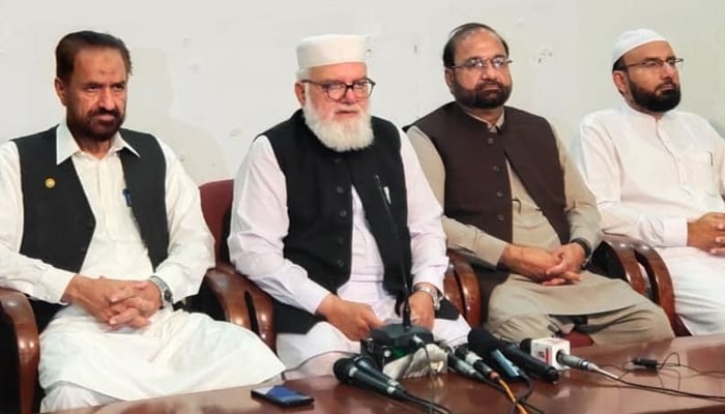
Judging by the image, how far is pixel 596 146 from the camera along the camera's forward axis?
417 centimetres

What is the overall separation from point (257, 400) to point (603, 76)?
2909mm

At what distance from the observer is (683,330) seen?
148 inches

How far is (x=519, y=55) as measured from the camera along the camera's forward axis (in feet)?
14.9

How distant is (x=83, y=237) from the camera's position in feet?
10.3

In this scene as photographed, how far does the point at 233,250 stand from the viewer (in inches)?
131

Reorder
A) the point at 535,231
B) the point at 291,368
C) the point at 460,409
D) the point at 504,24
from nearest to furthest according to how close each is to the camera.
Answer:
the point at 460,409
the point at 291,368
the point at 535,231
the point at 504,24

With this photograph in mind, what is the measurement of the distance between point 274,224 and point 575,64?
1.92 metres

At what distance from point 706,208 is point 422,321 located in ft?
5.29

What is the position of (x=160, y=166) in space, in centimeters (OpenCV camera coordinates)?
(-64, -13, 337)

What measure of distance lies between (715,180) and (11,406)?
2.85m

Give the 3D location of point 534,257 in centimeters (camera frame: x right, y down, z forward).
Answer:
(58, 17, 359)

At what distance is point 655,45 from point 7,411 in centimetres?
282

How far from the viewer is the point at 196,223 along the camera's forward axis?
3383 mm

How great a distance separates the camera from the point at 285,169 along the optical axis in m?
3.36

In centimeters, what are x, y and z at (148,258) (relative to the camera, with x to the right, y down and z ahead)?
(-66, 16, 327)

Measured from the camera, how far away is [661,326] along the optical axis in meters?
3.48

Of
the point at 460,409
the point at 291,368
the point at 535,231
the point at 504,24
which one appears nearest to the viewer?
the point at 460,409

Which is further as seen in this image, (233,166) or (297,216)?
(233,166)

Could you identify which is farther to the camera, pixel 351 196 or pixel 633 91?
pixel 633 91

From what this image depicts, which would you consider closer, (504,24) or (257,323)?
(257,323)

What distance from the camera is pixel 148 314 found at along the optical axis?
121 inches

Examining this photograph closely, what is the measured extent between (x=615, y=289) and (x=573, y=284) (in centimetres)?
14
